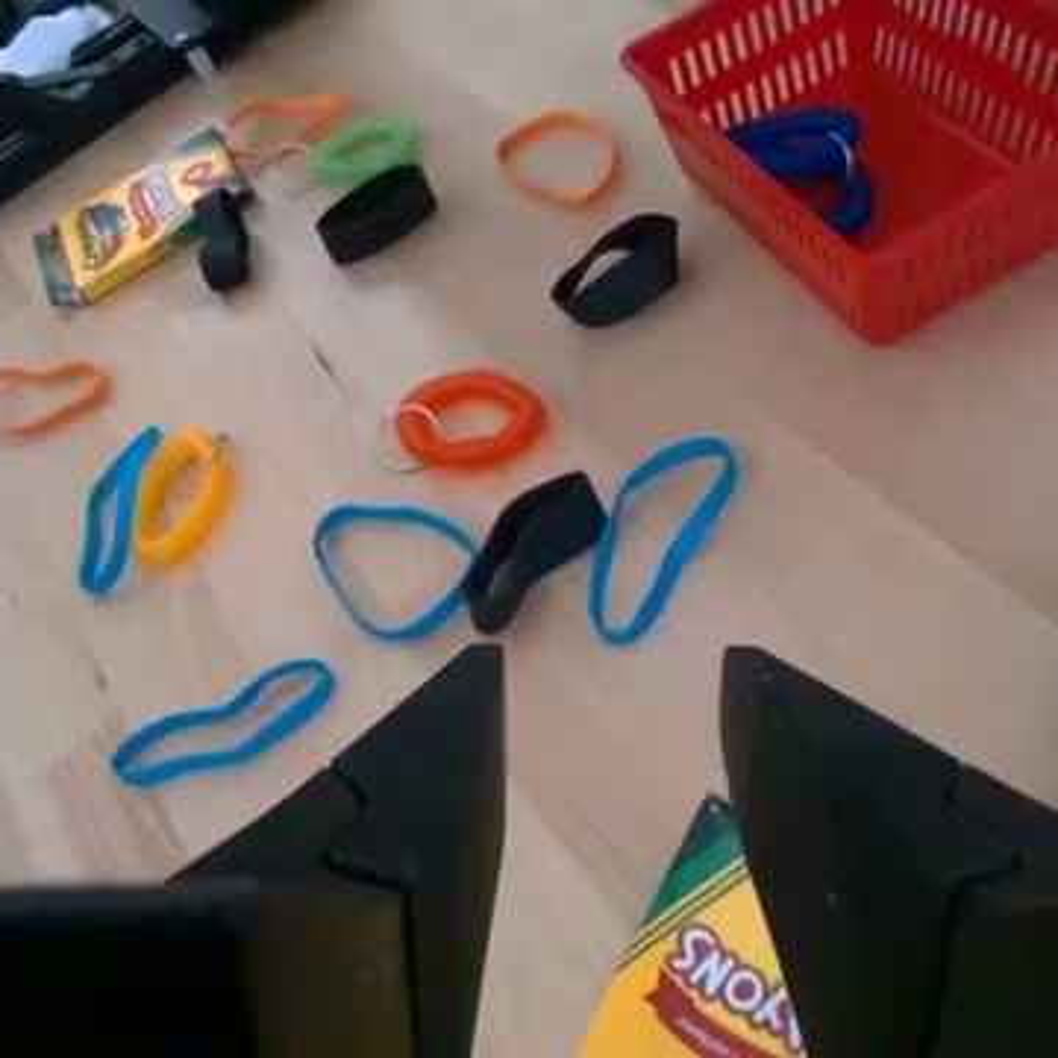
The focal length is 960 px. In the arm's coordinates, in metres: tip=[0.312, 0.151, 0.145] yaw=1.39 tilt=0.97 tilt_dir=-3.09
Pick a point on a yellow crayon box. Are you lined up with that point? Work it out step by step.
Yellow crayon box: pixel (703, 956)
Where the gripper would land if it went straight down: (783, 928)
Gap right in the picture ≈ -0.018 m
Gap up in the picture ≈ -0.007 m
Picture right, in the arm's axes = (cos(yaw), sin(yaw)) = (cos(1.39), sin(1.39)) = (0.180, 0.984)
Picture up, in the arm's axes = (-sin(yaw), cos(yaw)) = (-0.984, 0.180)
Move = gap right * picture right + gap up * picture up = -0.018 * (0.180, 0.984) + (-0.007) * (-0.984, 0.180) = (0.004, -0.019) m
Goal = tip + move = (0.312, 0.151) + (0.004, -0.019) = (0.316, 0.132) m
Distance to move = sqrt(0.004^2 + (-0.019)^2) = 0.019 m
Lined up (within 0.02 m)? 0.019 < 0.02, so yes
